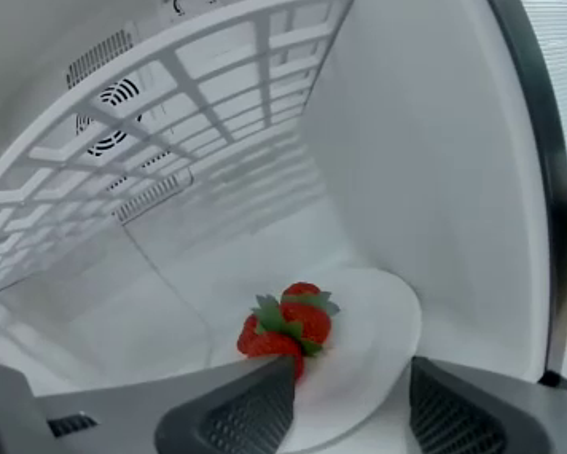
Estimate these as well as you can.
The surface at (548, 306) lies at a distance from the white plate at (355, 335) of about 4.1 inches.
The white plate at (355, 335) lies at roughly 5.1 inches from the camera.
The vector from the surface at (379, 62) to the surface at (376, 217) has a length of 3.9 inches.
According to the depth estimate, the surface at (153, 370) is 10.3 inches from the camera.
